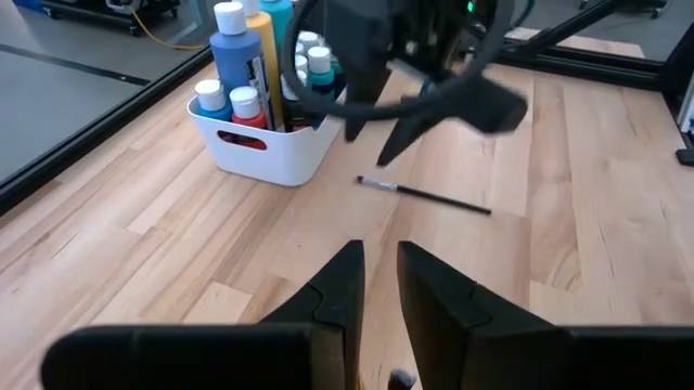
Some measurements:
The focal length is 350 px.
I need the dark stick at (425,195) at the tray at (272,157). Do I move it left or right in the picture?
left

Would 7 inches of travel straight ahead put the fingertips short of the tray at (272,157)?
yes

